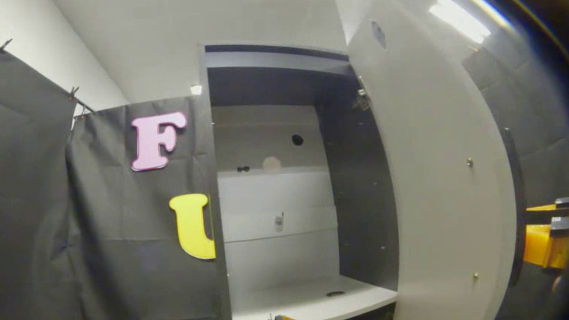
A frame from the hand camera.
I need to know: is the spot at (399, 150) nearer the camera than the spot at (249, 37) is?
A: Yes B: No
A
How far is the spot at (61, 259) to the spot at (399, 150)?
A: 782 millimetres B: 2748 millimetres C: 1189 millimetres D: 1807 millimetres
C
Is distance camera to the spot at (61, 259) smaller than 370 millimetres?
A: No B: Yes
A
Can you estimate how far the spot at (249, 37) is from the spot at (226, 205)?
A: 3366 millimetres B: 2251 millimetres
B
